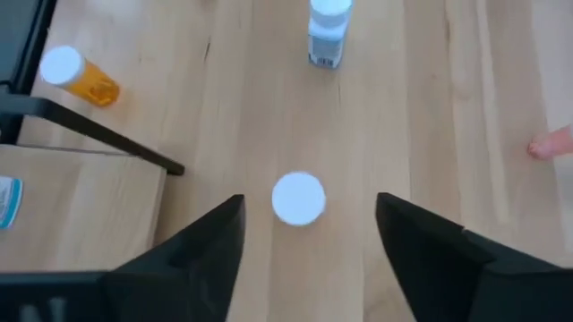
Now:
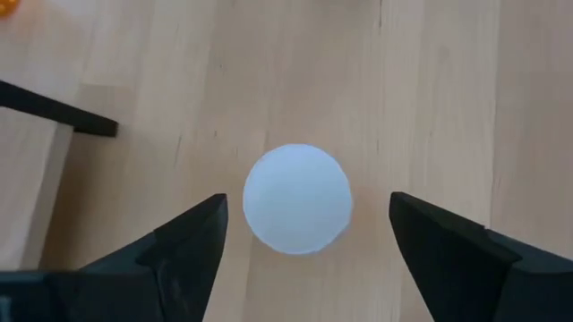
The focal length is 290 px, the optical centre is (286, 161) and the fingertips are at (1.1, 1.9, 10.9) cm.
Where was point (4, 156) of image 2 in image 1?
[132, 188]
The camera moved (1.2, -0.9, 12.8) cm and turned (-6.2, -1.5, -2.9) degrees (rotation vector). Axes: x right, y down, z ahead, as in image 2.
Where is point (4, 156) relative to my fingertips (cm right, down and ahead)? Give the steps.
Same point in image 1: (132, 188)
Lens distortion: small
Corrected for the turn = (132, 188) rotated by (6.2, 1.5, 2.9) degrees = (142, 149)
Disparity in x = 142 - 4 = 138 px
Pixels from centre = 142 - 286 = -144 px
Depth = (focal length * move right - pixels from centre * move ahead) / disparity = (290 * 1.2 - (-144) * 12.8) / 138 = (348 - (-1843.2)) / 138 = 2191.2 / 138 = 15.9 cm
Right of the camera ~ -15.7 cm
Down from the camera ~ -0.3 cm
From the fingertips = (right, down, depth) - fingertips = (-15.7, -0.3, 15.9) - (1.1, 1.9, 10.9) = (-16.8, -2.2, 5.0) cm
Between the fingers? no
